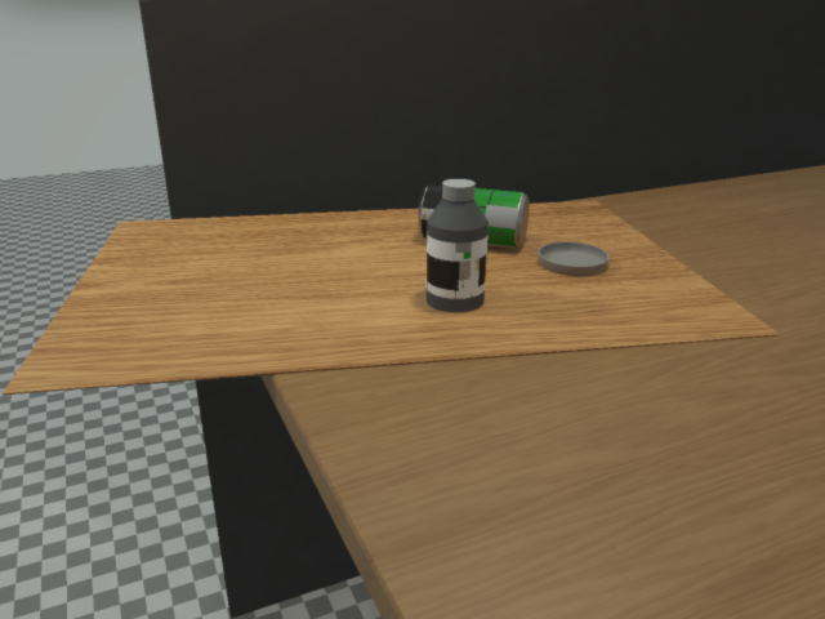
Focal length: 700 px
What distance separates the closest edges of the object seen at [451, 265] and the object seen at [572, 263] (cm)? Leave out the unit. 10.2
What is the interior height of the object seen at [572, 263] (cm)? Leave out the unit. 0.9
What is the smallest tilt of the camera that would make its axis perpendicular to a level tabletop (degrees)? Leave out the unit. 65
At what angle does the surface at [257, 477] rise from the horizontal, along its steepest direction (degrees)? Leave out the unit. 90
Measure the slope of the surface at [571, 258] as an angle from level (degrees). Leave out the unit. 5
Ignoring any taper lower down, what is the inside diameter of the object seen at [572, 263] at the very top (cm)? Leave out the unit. 7.4
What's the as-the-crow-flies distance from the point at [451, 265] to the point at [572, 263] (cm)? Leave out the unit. 19.3
